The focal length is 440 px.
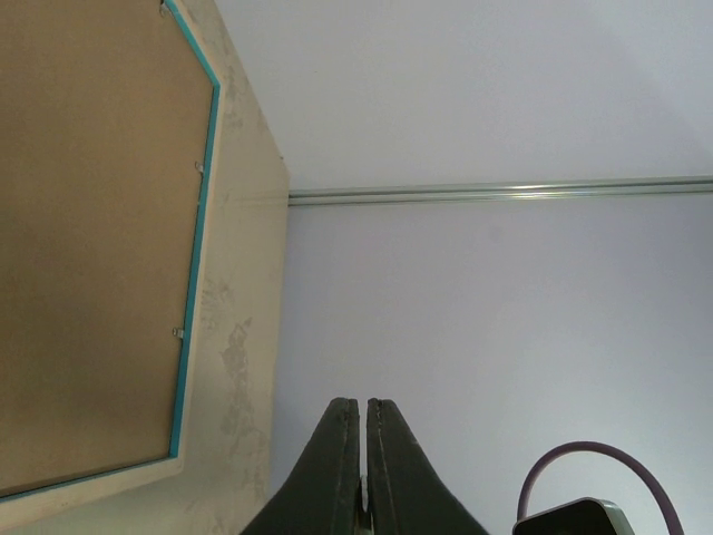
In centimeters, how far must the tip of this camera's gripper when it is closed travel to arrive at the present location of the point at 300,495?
4.1

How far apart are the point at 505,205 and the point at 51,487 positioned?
0.868 metres

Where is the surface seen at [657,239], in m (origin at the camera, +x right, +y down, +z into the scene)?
(0.596, -0.059, 0.856)

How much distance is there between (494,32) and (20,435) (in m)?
0.642

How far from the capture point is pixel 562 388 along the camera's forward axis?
780mm

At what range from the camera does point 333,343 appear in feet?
2.786

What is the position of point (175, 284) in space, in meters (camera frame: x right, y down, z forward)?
(-0.176, 0.015, 0.417)

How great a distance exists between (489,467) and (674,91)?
26.37 inches

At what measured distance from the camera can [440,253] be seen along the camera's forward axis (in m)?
0.899

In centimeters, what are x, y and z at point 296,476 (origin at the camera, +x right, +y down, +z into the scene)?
(-0.9, 2.9, 6.1)

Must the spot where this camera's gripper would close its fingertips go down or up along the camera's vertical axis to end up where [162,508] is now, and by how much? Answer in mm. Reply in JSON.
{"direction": "down", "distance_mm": 187}

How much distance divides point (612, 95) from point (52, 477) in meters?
0.811

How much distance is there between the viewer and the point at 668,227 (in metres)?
0.862

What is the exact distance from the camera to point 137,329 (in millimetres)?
353

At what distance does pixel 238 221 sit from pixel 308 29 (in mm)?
276

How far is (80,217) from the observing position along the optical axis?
290 mm

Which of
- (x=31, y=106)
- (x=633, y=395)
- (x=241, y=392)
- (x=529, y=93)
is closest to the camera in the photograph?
(x=31, y=106)

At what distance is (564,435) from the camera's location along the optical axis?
75.2 cm

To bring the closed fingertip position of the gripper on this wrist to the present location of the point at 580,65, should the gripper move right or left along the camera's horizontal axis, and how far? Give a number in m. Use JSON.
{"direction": "right", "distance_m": 0.317}

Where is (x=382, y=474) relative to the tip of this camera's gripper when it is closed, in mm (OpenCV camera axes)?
(2, -4, -33)

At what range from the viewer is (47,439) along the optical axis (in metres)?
0.258

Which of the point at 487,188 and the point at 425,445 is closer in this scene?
the point at 425,445

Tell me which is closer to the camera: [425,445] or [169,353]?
[169,353]

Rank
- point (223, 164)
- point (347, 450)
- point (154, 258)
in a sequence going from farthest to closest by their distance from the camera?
point (223, 164), point (154, 258), point (347, 450)

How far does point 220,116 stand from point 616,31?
52.1cm

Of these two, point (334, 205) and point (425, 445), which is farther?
point (334, 205)

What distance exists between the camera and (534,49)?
0.595 meters
